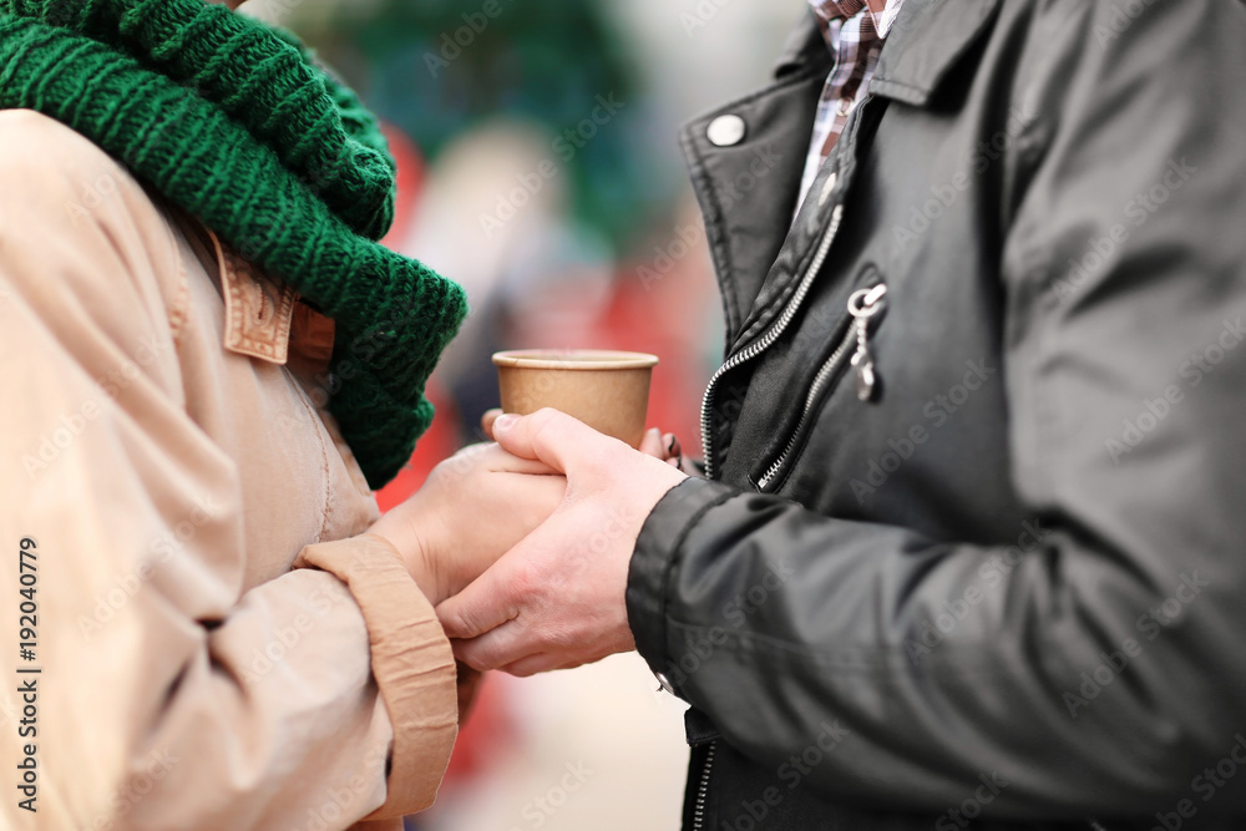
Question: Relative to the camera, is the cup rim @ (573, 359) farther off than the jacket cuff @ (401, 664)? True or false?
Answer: true

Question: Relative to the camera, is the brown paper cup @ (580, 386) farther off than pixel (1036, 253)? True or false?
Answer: true

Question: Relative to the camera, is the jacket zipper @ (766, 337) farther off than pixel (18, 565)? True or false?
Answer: true

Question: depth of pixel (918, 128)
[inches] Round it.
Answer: 18

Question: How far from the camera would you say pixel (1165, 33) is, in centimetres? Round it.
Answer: 41

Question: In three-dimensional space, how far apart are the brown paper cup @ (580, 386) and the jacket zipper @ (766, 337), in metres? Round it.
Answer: 0.10

